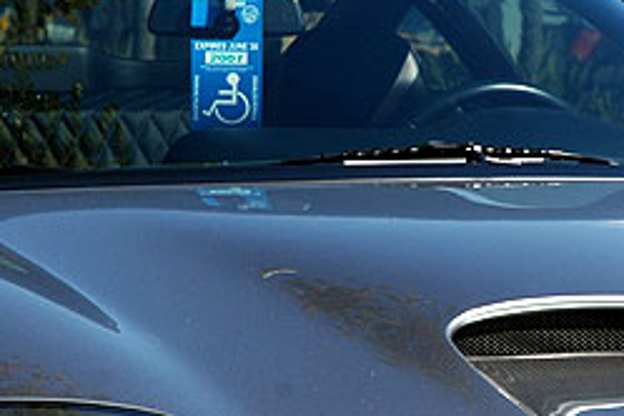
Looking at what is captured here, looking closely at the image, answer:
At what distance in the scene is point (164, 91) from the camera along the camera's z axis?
3.48 m

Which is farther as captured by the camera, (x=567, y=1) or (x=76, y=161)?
(x=567, y=1)

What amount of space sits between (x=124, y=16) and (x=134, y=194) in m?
0.76

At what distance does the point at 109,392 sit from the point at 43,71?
1.39m

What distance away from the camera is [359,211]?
276 centimetres

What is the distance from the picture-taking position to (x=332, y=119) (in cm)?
335

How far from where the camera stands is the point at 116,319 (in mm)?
2348

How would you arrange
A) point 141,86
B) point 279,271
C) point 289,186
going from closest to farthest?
point 279,271 < point 289,186 < point 141,86

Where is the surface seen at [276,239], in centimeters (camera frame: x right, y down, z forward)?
(-4, 4, 261)

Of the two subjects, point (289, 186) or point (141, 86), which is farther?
point (141, 86)

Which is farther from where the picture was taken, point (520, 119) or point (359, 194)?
point (520, 119)

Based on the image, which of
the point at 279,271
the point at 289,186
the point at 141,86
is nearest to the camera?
the point at 279,271

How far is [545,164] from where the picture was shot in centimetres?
325

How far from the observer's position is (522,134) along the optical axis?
133 inches

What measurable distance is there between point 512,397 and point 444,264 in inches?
10.1

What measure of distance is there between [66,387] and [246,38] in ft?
4.66

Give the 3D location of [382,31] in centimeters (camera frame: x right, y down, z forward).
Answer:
(12, -30, 366)

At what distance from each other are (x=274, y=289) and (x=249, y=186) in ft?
1.83

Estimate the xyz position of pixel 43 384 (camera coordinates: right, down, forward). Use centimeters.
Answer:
(-27, 18, 219)

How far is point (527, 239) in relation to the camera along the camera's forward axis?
2.63 metres

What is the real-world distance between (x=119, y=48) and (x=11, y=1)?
19 cm

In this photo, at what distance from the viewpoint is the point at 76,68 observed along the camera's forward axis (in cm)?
355

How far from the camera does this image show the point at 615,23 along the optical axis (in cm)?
374
